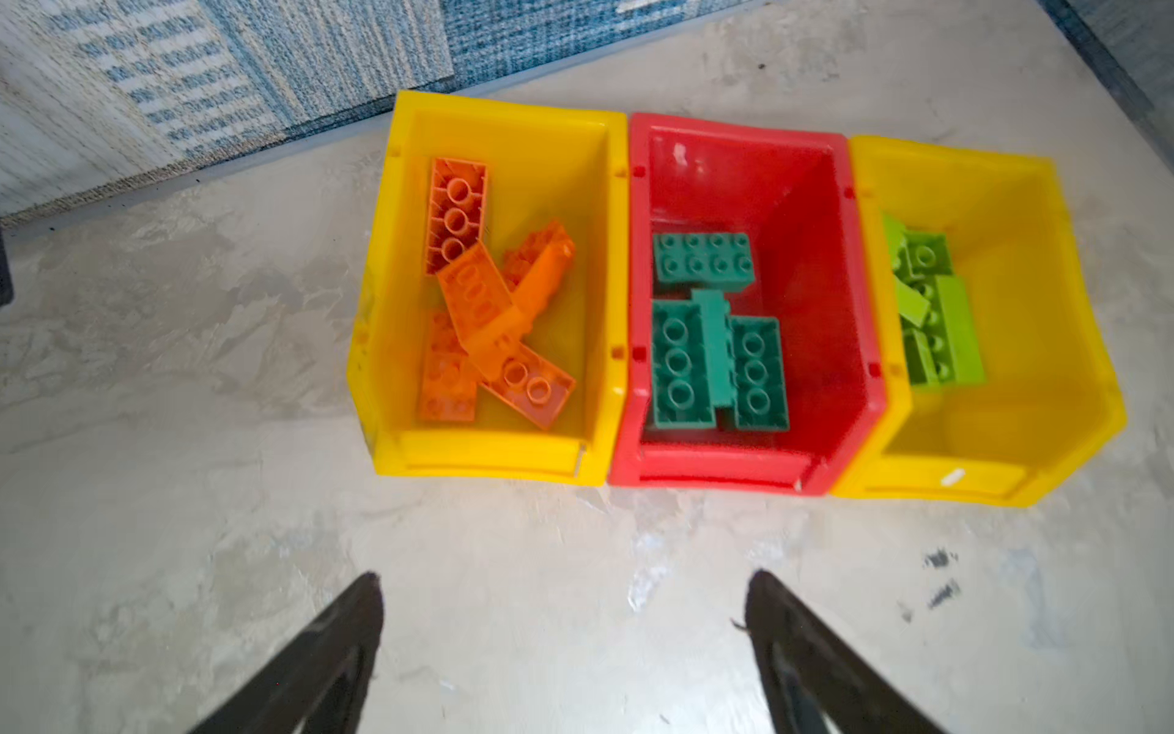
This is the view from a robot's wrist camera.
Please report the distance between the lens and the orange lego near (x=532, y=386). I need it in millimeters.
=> Close to 230 millimeters.
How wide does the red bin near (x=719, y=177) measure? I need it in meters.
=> It's about 0.119 meters across.
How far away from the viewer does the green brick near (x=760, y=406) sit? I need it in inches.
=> Estimated at 9.5 inches.
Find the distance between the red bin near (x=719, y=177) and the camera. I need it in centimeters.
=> 24.4 centimeters, roughly.
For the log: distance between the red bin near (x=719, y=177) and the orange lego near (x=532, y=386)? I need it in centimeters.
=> Straight line: 16.0 centimeters.
